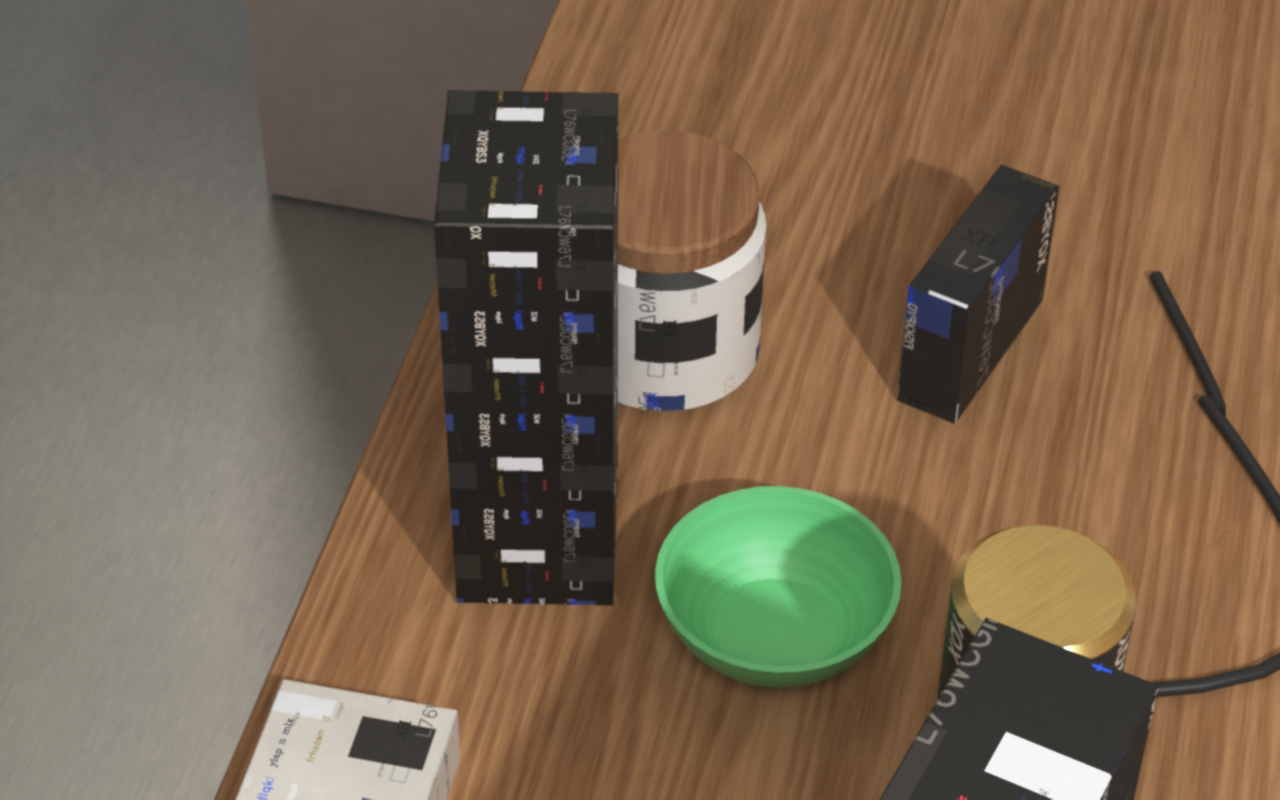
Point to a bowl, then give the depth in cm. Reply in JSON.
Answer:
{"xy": [777, 585], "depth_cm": 118.5}

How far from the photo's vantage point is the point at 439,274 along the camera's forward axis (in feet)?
3.44

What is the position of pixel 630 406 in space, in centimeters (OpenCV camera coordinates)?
(-0.4, 0.3, 126.2)

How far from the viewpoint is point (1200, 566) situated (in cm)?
119.9

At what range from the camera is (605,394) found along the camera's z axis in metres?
1.09

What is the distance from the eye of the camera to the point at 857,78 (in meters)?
1.42

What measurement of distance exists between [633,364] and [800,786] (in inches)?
8.39

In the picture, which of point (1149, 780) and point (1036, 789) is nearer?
point (1036, 789)

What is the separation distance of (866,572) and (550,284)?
0.20 metres

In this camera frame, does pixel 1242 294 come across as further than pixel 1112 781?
Yes

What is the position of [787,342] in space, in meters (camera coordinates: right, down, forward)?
(0.066, -0.026, 1.291)

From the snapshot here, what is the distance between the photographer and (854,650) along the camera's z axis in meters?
1.12

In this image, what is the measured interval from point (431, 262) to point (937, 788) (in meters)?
1.68

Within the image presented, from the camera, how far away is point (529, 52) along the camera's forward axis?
2.38 meters

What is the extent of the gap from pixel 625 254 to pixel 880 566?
168mm

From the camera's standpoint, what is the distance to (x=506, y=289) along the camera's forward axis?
1.05m

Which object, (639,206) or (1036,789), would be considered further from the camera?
(639,206)

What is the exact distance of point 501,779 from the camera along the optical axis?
1.12 meters
